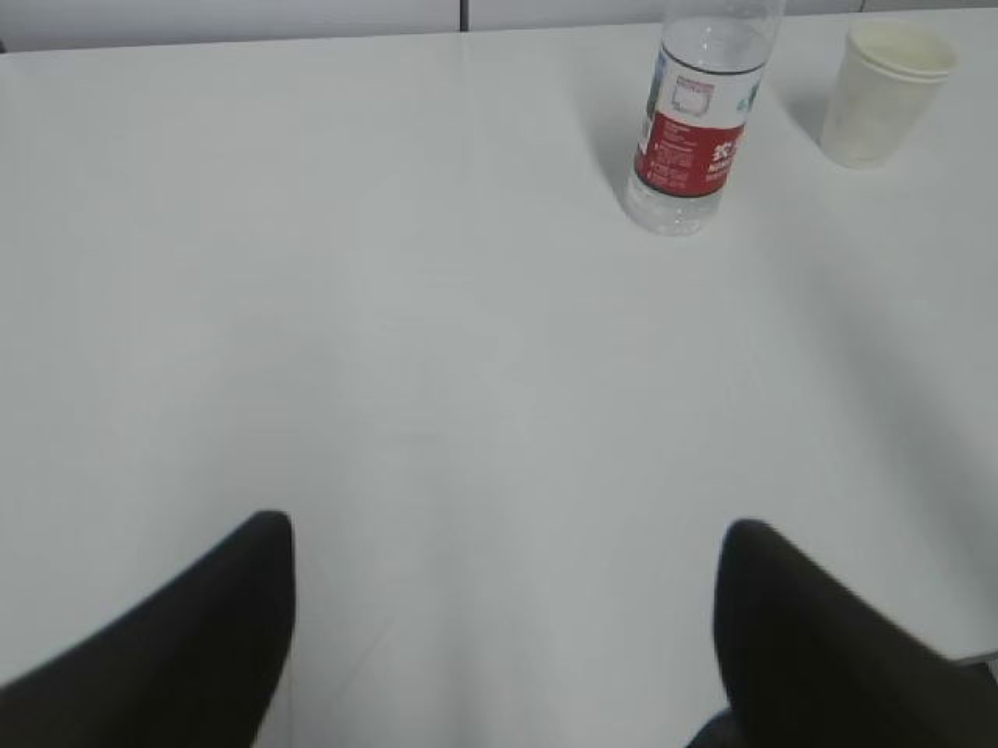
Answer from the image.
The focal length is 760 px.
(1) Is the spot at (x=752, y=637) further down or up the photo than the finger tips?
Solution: Down
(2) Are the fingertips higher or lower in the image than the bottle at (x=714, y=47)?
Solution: Lower
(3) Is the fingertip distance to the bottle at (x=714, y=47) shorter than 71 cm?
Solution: Yes
